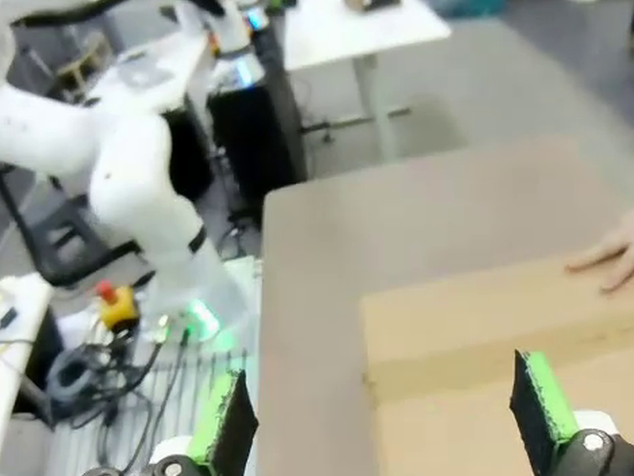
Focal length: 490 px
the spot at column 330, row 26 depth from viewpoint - 6.1 ft.
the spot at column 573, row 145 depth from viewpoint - 2.7 ft.
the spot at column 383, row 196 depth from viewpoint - 2.8 ft.
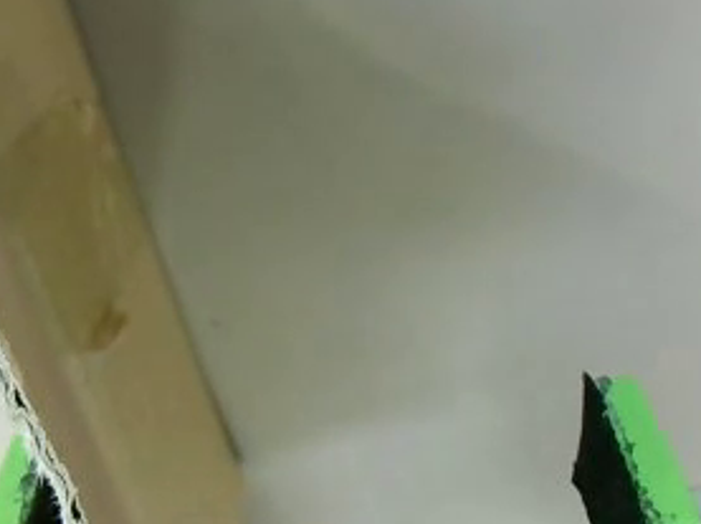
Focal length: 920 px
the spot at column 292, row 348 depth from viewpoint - 1.0 ft.
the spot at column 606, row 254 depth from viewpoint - 1.0 ft.
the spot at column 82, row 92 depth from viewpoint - 0.8 ft.
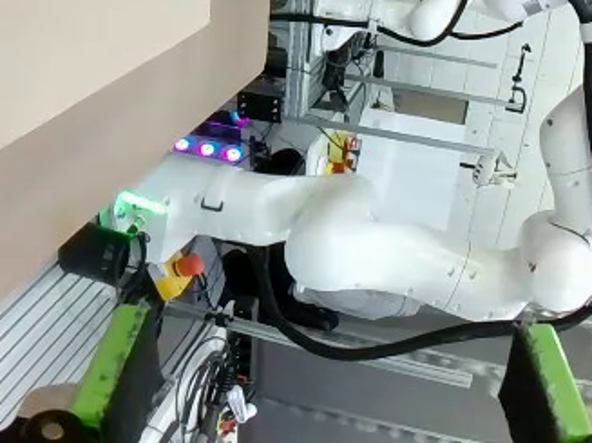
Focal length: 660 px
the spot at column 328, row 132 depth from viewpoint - 6.9 ft.
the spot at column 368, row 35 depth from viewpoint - 9.0 ft.
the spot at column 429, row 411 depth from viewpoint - 10.7 ft.
